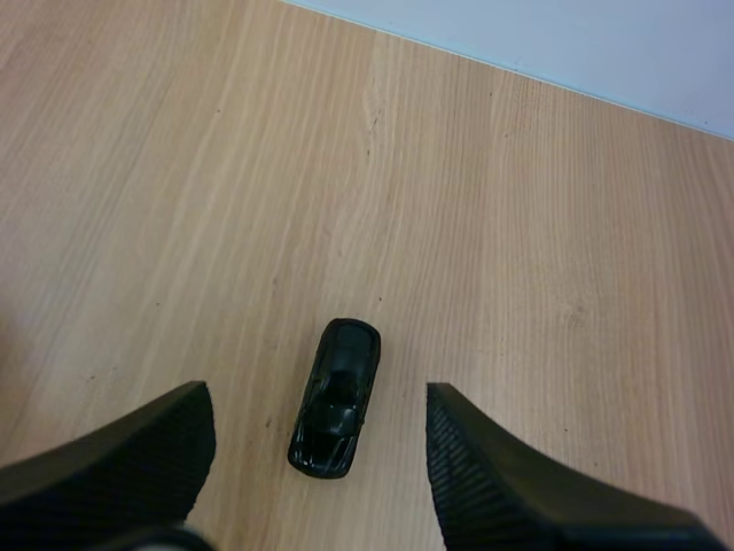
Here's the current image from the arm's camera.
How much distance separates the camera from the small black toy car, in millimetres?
184
